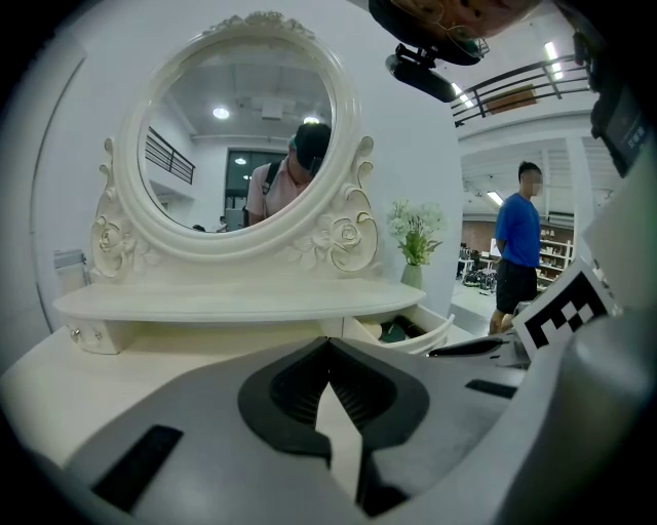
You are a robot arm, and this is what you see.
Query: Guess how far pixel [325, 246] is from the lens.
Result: approx. 12.2 inches
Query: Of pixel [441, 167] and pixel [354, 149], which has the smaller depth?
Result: pixel [354, 149]
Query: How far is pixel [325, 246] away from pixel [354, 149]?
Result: approx. 8.5 inches
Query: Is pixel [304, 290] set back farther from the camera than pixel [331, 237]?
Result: no
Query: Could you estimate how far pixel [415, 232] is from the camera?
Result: approx. 11.0 inches
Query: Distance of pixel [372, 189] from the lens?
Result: approx. 13.8 inches
